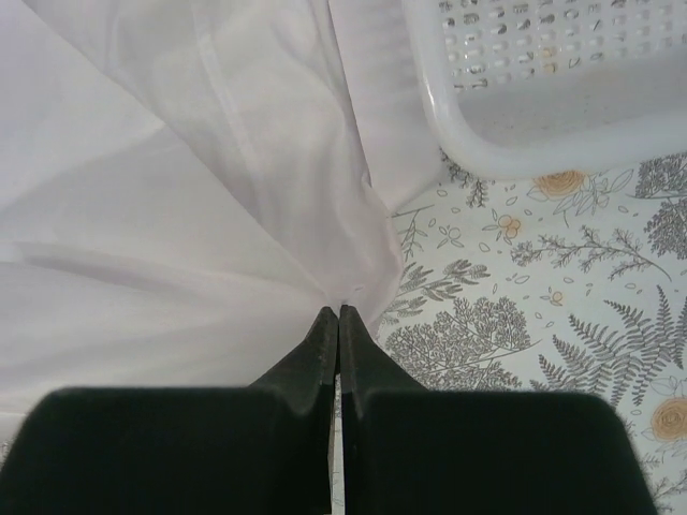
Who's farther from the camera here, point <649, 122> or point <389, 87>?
point <389, 87>
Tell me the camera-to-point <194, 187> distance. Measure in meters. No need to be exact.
0.26 meters
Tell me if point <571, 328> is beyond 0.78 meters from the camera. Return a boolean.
false
